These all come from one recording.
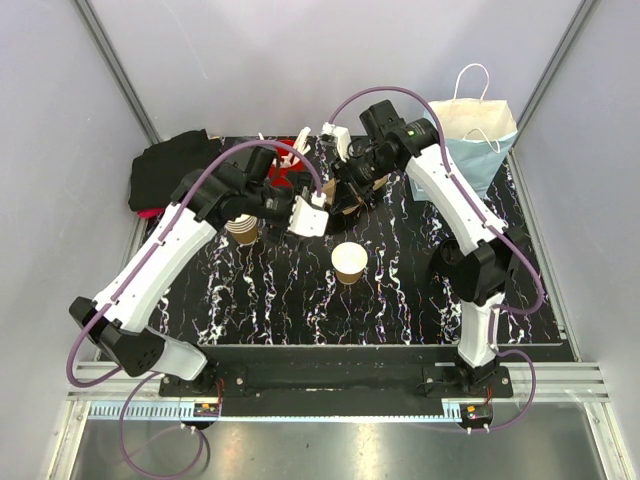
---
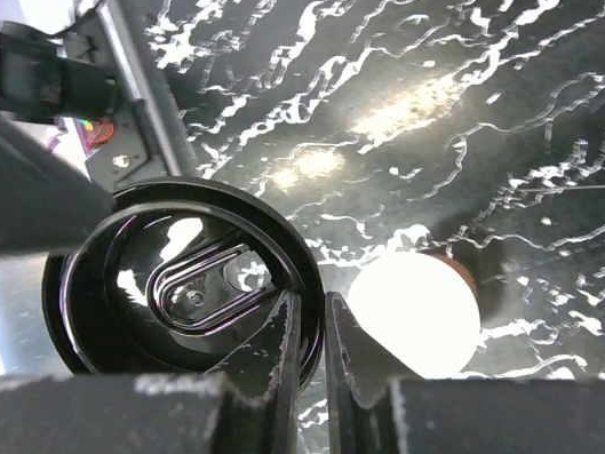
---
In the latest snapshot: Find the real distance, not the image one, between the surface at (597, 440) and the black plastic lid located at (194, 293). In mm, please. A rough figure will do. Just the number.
142

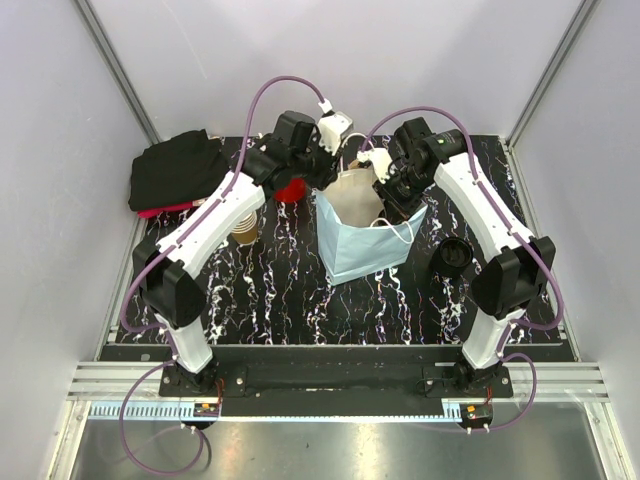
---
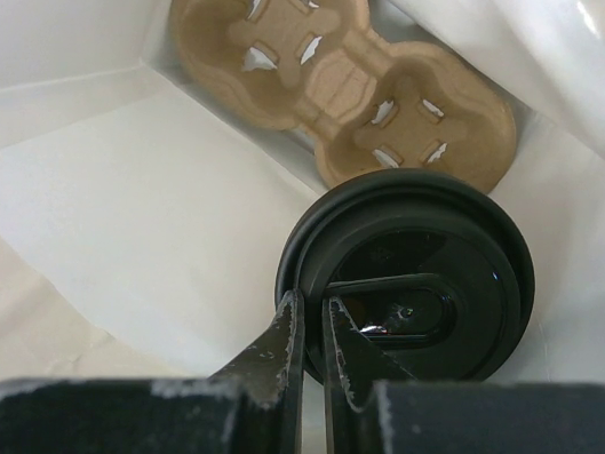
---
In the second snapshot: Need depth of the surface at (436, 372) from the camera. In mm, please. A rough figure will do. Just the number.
287

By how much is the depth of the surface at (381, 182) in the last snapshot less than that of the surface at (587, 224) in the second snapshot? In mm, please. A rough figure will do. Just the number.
174

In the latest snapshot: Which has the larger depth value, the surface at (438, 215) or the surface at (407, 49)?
surface at (407, 49)

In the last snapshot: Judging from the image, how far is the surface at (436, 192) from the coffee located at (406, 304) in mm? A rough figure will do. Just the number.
38

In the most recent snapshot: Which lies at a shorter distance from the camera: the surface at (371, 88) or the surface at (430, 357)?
surface at (430, 357)

